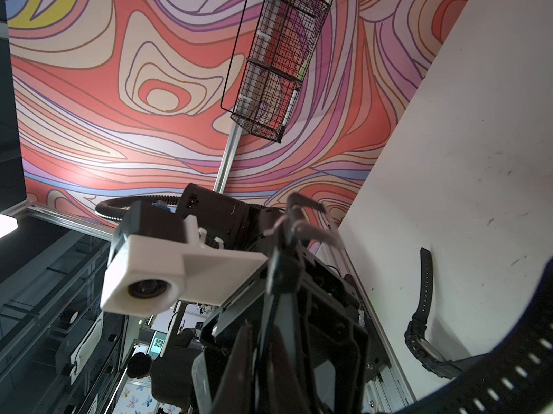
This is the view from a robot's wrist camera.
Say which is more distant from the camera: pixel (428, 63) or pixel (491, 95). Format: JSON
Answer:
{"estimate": "pixel (428, 63)"}
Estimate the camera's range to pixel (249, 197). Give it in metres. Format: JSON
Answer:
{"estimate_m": 0.732}
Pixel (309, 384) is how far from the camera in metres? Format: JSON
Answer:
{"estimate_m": 0.112}
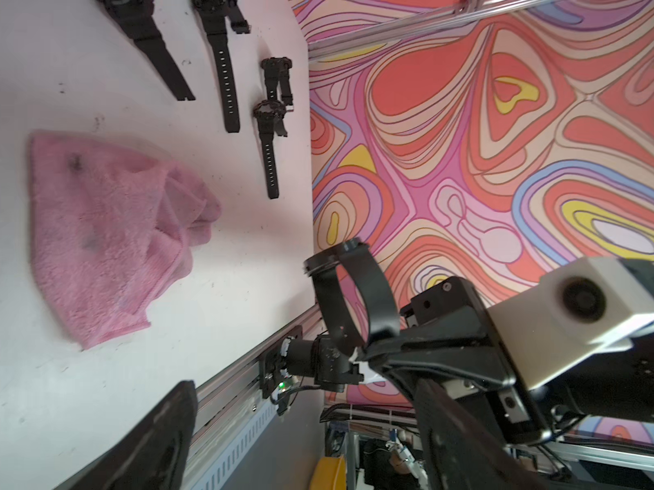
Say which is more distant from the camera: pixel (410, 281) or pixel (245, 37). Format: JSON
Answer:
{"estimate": "pixel (410, 281)"}
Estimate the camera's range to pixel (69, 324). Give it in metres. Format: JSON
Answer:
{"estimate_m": 0.177}
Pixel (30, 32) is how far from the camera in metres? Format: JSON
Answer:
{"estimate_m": 0.158}
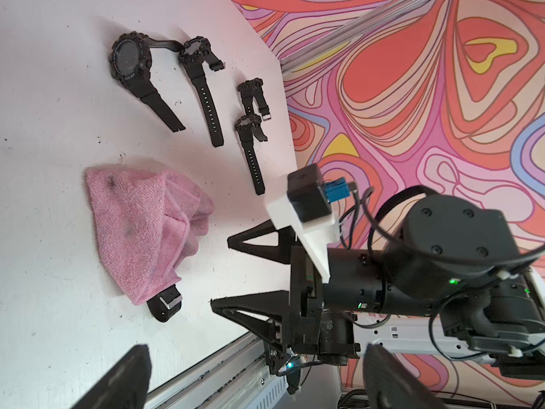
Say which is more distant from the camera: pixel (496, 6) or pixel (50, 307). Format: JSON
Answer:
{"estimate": "pixel (496, 6)"}
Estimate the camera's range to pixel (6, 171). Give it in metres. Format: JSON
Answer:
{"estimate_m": 0.199}
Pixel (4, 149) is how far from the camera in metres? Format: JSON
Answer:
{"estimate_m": 0.200}
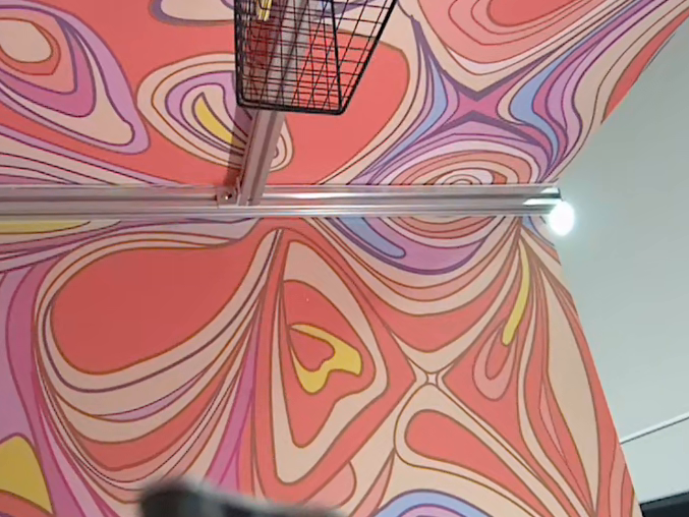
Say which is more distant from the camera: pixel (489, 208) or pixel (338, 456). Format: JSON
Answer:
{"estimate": "pixel (489, 208)"}
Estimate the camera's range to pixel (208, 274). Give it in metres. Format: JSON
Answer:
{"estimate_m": 0.917}
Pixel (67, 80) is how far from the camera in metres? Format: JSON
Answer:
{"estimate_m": 0.725}
